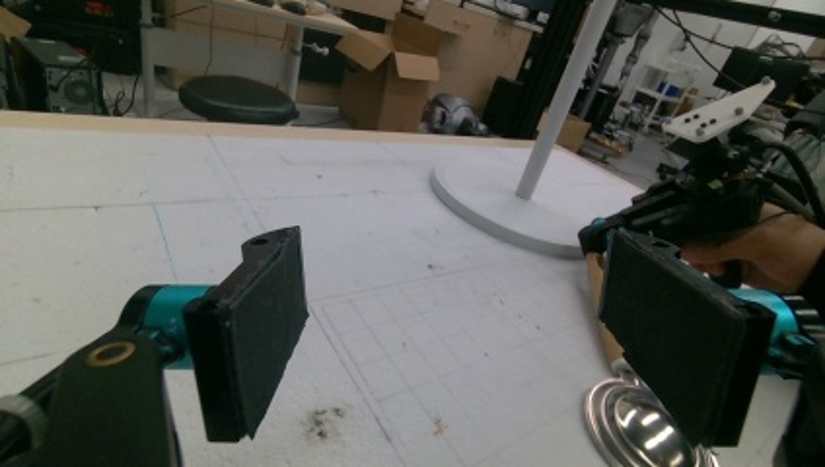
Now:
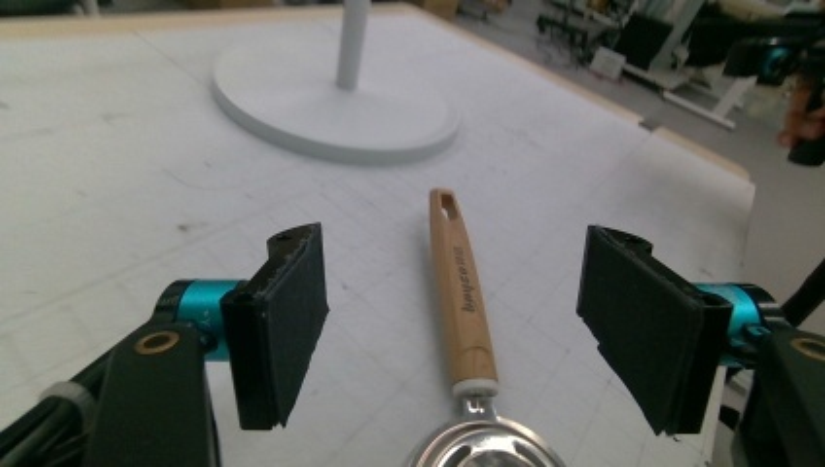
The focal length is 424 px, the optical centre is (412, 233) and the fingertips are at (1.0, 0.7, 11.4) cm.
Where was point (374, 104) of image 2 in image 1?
[543, 211]
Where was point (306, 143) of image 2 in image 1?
[502, 229]
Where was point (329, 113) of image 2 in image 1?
[514, 213]
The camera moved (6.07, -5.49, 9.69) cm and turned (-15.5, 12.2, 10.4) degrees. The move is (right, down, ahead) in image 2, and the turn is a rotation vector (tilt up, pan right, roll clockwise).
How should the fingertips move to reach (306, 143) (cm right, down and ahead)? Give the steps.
In image 1: (502, 229)
Lens distortion: small
Without the rotation = (502, 229) rotated by (15.5, -12.2, -10.4) degrees = (399, 104)
Disparity in x = 399 - 306 = 93 px
Pixels from centre = 399 - 412 = -13 px
Depth = (focal length * move right - pixels from centre * move ahead) / disparity = (424 * 6.07 - (-13) * 9.69) / 93 = (2573.68 - (-125.97)) / 93 = 2699.65 / 93 = 29.0 cm
Right of the camera = (x - centre x) * depth / focal length = (306 - 412) * 29.0 / 424 = -7.2 cm
Down from the camera = (y - centre y) * depth / focal length = (143 - 233) * 29.0 / 424 = -6.2 cm
From the fingertips = (right, down, depth) - fingertips = (-7.2, -6.2, 29.0) - (1.0, 0.7, 11.4) = (-8.2, -6.9, 17.6) cm
Between the fingers? no
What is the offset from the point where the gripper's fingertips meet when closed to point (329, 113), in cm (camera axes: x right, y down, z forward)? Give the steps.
In image 1: (514, 213)
Lens distortion: small
Without the rotation = (514, 213) rotated by (15.5, -12.2, -10.4) degrees = (409, 85)
Disparity in x = 409 - 329 = 80 px
Pixels from centre = 409 - 412 = -3 px
Depth = (focal length * move right - pixels from centre * move ahead) / disparity = (424 * 6.07 - (-3) * 9.69) / 80 = (2573.68 - (-29.07)) / 80 = 2602.75 / 80 = 32.5 cm
Right of the camera = (x - centre x) * depth / focal length = (329 - 412) * 32.5 / 424 = -6.4 cm
Down from the camera = (y - centre y) * depth / focal length = (113 - 233) * 32.5 / 424 = -9.2 cm
From the fingertips = (right, down, depth) - fingertips = (-6.4, -9.2, 32.5) - (1.0, 0.7, 11.4) = (-7.4, -9.9, 21.1) cm
Between the fingers? no
